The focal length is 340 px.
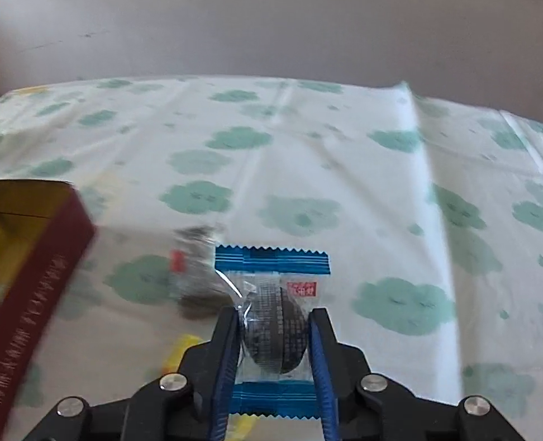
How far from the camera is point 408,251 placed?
0.24 metres

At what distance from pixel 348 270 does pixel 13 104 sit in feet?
2.45

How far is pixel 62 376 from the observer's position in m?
0.18

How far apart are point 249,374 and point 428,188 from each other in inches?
9.69

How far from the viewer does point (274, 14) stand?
0.98m

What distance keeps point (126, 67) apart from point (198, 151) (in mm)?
1158

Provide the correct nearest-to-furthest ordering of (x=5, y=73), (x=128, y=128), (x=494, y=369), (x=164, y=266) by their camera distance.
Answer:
(x=494, y=369), (x=164, y=266), (x=128, y=128), (x=5, y=73)

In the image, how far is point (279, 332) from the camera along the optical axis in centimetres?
10.5

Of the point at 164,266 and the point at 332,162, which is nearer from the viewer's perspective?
the point at 164,266

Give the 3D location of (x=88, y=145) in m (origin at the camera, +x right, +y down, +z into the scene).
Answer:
(-0.230, -0.096, 0.383)

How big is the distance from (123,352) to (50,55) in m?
1.67

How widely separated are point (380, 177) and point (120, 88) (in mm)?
452

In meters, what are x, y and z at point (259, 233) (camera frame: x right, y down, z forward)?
(-0.009, 0.010, 0.266)

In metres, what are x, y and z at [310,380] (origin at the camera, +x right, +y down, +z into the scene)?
(0.013, 0.054, 0.107)

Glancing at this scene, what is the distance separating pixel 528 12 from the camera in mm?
710

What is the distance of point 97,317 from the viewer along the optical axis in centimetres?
21.3

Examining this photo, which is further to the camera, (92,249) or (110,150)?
(110,150)

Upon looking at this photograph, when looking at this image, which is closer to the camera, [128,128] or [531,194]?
[531,194]

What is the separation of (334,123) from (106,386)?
348 millimetres

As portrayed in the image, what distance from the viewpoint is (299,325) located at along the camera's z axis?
0.11m

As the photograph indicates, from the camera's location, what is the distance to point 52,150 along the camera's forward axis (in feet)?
1.26

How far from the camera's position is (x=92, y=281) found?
0.770 ft

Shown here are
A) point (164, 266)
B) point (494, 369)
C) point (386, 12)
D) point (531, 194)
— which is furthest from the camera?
point (386, 12)
